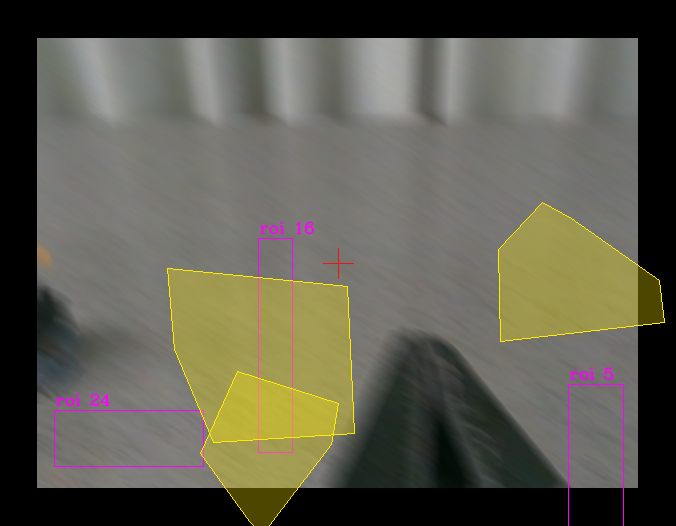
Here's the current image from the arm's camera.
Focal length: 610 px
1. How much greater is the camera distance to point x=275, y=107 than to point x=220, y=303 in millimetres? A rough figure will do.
Point x=275, y=107 sits 297 mm further back.
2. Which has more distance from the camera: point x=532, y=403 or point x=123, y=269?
The more distant is point x=123, y=269.
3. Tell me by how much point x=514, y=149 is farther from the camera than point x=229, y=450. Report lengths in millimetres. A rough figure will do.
About 279 mm.
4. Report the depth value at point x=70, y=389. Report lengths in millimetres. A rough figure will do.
328 mm or so.
